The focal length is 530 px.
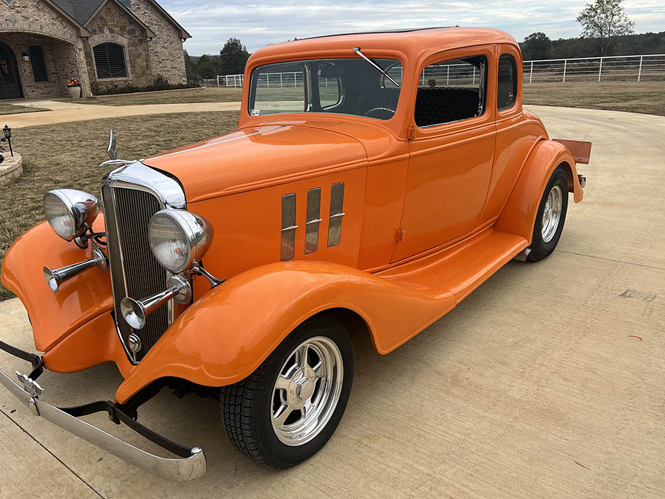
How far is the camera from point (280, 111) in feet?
11.7

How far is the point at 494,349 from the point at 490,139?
1470 mm

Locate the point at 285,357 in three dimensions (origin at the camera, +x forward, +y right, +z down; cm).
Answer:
(216, -20, 44)

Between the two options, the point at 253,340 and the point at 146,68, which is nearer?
the point at 253,340

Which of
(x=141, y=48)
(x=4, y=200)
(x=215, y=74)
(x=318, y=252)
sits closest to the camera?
(x=318, y=252)

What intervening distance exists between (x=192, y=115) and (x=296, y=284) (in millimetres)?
14540

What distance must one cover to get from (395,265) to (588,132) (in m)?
9.38

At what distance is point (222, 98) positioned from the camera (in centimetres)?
2179

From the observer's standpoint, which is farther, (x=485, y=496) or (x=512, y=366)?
(x=512, y=366)

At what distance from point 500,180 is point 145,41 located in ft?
85.4

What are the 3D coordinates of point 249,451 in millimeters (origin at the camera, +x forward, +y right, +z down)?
(2171, -345, 831)

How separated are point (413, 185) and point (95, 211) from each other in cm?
180

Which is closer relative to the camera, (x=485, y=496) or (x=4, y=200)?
(x=485, y=496)

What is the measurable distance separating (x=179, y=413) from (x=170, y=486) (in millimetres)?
470

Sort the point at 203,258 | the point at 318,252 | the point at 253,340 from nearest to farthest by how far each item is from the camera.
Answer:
the point at 253,340 → the point at 203,258 → the point at 318,252

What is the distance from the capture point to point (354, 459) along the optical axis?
2378mm

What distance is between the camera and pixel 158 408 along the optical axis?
8.90ft

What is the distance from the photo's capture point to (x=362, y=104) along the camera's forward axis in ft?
10.7

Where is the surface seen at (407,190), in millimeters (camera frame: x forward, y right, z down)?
(3170, 446, -349)

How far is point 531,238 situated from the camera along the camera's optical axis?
417 centimetres

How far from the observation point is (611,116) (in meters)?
13.2

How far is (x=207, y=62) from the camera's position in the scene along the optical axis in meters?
48.6

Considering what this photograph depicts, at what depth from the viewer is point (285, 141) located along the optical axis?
2.86m
